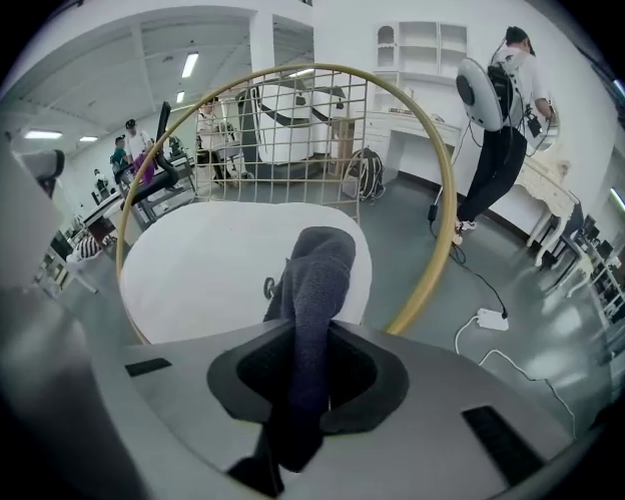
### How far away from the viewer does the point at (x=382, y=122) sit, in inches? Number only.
42.6

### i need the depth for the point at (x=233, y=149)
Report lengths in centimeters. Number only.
168.7

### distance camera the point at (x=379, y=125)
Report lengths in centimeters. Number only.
111.8

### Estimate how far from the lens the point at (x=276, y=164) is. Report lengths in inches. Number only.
53.9

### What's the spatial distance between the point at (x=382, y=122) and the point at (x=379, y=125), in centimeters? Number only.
4.1

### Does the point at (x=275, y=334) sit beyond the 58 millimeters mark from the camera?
Yes.

